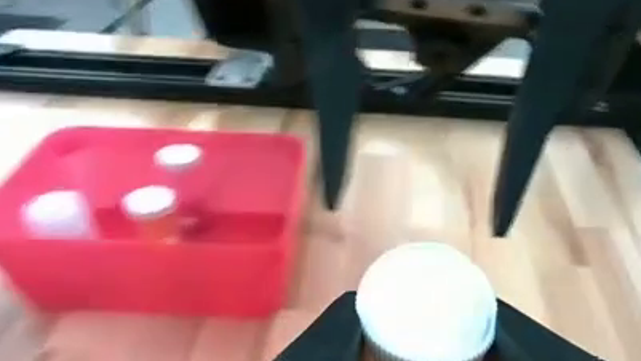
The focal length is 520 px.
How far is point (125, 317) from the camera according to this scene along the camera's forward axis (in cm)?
32.5

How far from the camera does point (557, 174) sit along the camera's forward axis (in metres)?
0.447

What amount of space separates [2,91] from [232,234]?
35.9cm

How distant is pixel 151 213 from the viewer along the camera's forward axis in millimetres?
316

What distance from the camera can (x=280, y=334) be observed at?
0.310 metres

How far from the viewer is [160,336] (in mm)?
313

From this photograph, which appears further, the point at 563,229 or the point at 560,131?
the point at 560,131

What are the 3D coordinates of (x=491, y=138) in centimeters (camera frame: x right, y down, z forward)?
(16.7, -4.1, 49.5)

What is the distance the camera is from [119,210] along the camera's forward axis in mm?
409

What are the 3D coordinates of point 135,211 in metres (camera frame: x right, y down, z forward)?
(-0.108, 0.019, 0.315)

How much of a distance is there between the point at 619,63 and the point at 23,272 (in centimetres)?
31.5

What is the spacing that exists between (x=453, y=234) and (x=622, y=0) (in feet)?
0.865

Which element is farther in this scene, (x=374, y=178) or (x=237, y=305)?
(x=374, y=178)

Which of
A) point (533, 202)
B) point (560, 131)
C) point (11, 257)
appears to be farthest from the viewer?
point (560, 131)

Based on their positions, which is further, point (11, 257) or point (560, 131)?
point (560, 131)

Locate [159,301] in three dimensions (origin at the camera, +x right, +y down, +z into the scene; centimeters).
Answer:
(-9.5, 7.2, 31.3)

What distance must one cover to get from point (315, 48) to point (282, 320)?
20.8 cm

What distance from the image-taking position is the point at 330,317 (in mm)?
91

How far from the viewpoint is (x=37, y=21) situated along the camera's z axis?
10.126 feet

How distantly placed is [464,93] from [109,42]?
0.434 meters

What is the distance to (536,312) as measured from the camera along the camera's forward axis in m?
0.317

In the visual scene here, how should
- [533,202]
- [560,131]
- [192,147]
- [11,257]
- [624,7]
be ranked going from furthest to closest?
[560,131] > [533,202] > [192,147] > [11,257] > [624,7]

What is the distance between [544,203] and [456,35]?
27.3 centimetres
